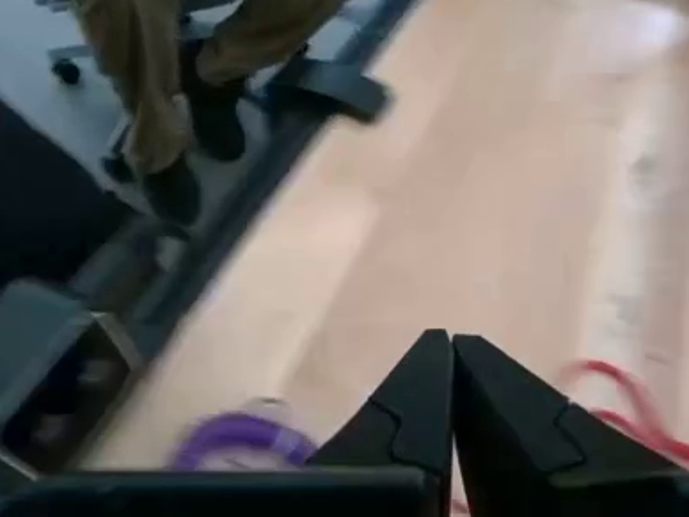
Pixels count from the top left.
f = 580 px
| farther target (the surface at [531, 215], the surface at [492, 402]) | the surface at [531, 215] |
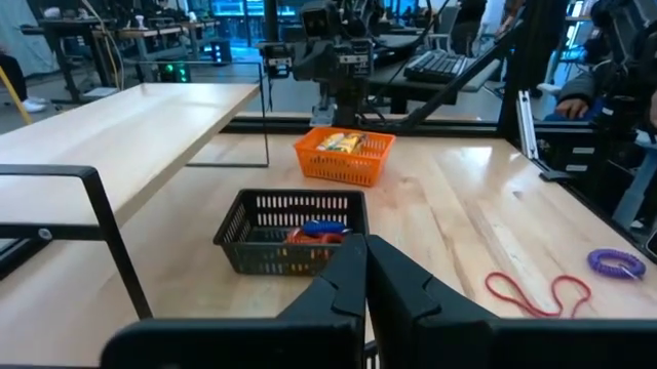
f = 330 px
| farther target (the surface at [67, 195], the surface at [178, 272]) | the surface at [178, 272] |
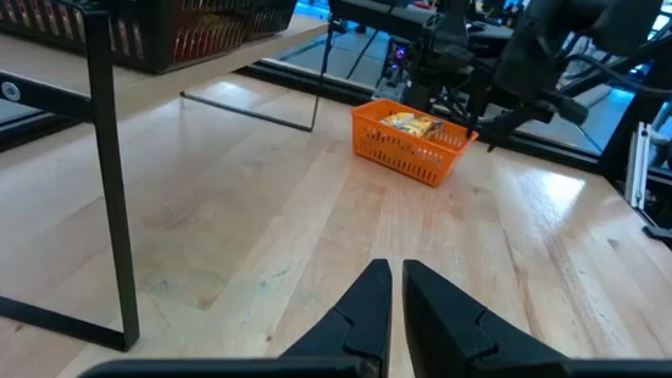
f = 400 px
| farther target (the surface at [626, 150], the surface at [237, 21]) | the surface at [626, 150] |
